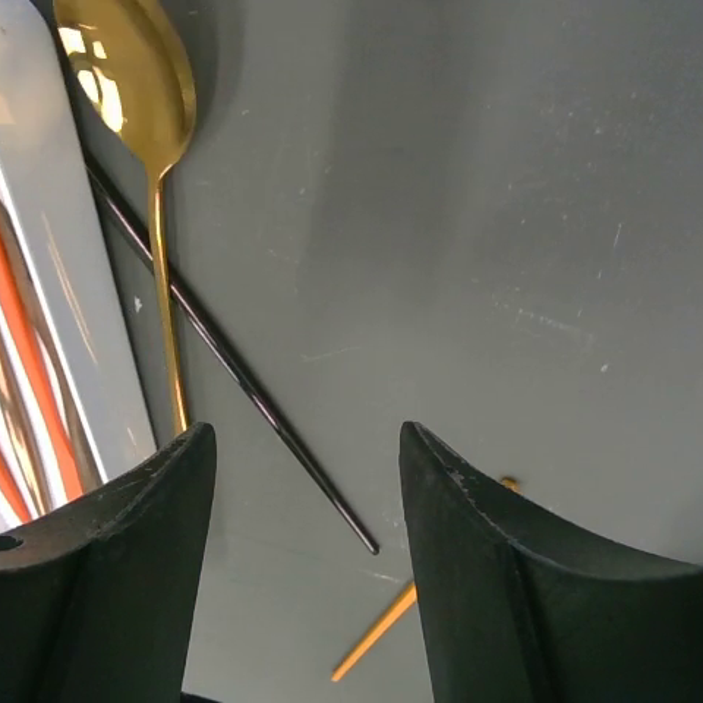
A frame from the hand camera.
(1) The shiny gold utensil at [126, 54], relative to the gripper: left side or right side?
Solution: Left.
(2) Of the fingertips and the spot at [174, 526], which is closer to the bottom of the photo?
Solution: The spot at [174, 526].
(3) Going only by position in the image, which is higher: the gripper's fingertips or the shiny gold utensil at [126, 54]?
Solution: The shiny gold utensil at [126, 54].
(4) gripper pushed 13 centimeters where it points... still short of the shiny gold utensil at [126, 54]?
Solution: No.
